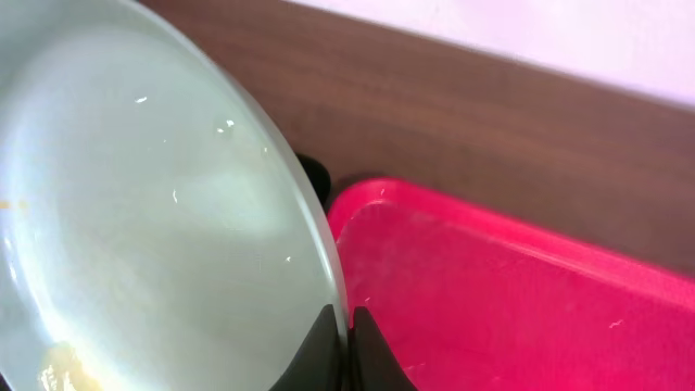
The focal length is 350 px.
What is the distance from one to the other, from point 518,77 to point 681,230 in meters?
0.22

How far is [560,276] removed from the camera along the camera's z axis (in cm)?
28.3

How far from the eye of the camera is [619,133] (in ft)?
1.24

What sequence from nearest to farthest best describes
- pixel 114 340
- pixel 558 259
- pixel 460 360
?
pixel 114 340 < pixel 460 360 < pixel 558 259

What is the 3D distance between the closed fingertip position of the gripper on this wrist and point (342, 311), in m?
0.01

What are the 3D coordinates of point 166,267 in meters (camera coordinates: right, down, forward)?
(-0.061, 0.025, 0.120)

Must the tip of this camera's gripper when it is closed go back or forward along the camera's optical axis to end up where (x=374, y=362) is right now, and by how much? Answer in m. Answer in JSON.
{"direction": "back", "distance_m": 0.031}

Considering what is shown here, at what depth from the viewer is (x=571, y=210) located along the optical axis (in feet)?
1.05

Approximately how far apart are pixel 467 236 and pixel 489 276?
1.42 inches

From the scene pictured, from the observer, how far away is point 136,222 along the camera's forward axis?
0.394 feet

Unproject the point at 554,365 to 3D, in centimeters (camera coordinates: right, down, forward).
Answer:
(14.9, 12.2, 24.8)

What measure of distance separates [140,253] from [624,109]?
49.1 centimetres

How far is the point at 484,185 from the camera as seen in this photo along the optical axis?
327 millimetres

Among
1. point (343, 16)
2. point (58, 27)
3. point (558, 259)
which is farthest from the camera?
point (343, 16)

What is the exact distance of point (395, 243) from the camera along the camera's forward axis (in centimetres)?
28.6

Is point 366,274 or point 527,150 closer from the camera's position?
point 366,274

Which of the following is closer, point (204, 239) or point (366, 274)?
point (204, 239)

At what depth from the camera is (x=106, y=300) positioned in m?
0.13

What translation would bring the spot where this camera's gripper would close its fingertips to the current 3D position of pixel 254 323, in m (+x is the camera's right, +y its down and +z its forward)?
(-0.028, 0.006, 0.016)

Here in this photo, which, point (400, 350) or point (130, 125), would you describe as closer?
point (130, 125)

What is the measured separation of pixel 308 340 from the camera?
0.07 metres

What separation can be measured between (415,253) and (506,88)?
24.0cm

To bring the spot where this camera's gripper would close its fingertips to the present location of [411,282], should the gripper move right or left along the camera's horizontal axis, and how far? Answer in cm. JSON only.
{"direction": "right", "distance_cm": 5.1}

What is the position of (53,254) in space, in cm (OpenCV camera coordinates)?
(-11.2, 2.3, 13.4)

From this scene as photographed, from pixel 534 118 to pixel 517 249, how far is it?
16.5 cm

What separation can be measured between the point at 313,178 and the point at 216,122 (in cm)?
16.8

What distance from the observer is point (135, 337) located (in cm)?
13.0
